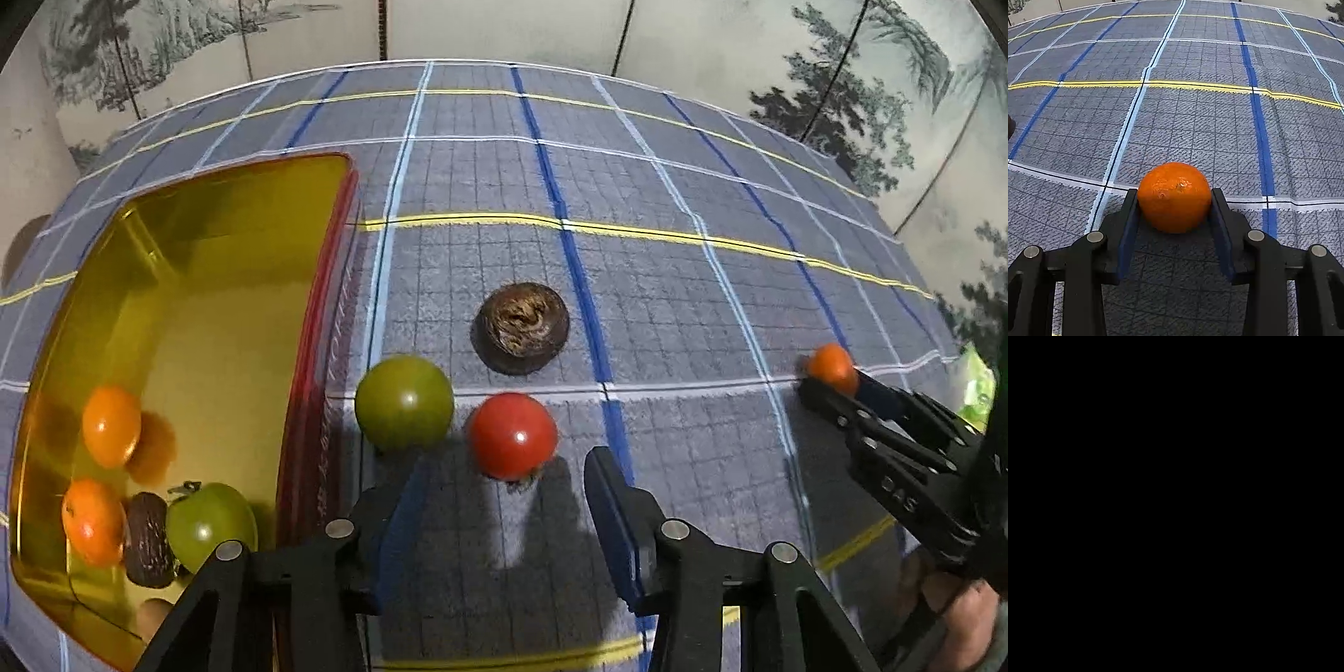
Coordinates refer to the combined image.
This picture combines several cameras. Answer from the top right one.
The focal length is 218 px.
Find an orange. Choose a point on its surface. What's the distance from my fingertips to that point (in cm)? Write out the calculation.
Where the fingertips would meet: pixel (1174, 199), depth ≈ 12.9 cm
Orange: pixel (1175, 197), depth ≈ 10.0 cm
Ahead = object depth − fingertip depth = 10.0 − 12.9 = -2.9 cm
Right of the fingertips ≈ 0.0 cm
Down from the fingertips ≈ -0.9 cm
Straight-line distance = √(ahead² + right² + down²) = √((-2.9)² + 0.0² + (-0.9)²) = 3.0 cm
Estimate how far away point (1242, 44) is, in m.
0.25
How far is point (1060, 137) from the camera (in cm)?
16.8
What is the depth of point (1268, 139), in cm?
15.2
